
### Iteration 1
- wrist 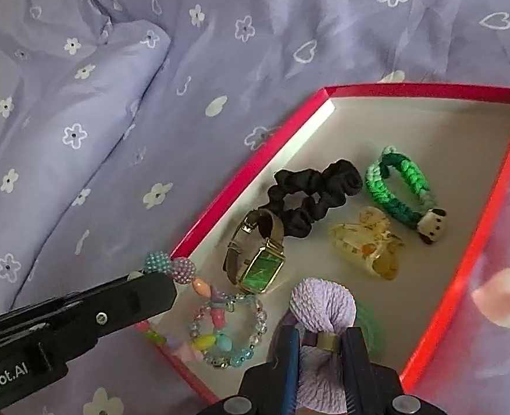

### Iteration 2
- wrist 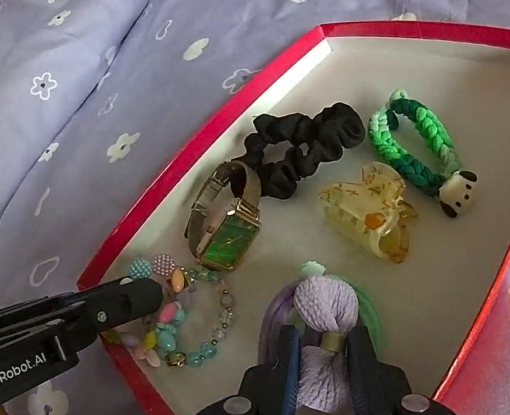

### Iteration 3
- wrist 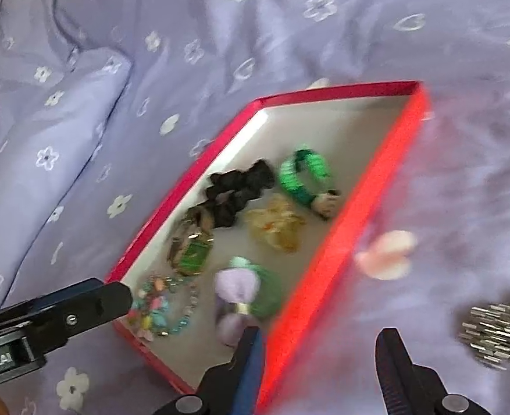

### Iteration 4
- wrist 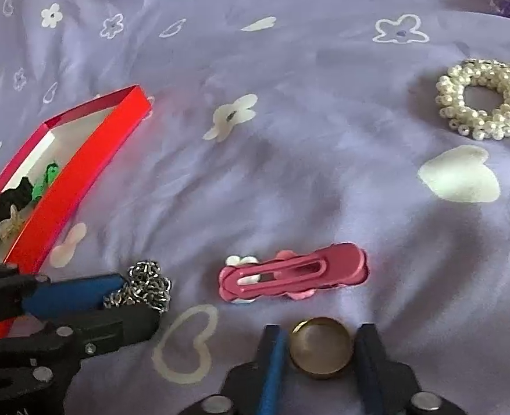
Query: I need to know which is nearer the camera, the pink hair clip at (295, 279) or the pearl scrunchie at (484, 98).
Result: The pink hair clip.
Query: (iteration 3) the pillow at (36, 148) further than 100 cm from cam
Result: No.
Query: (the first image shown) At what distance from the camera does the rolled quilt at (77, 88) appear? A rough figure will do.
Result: About 59 cm.
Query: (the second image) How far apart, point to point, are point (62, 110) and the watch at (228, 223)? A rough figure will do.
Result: About 48 cm.
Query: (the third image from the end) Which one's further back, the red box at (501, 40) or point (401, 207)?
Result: The red box at (501, 40).
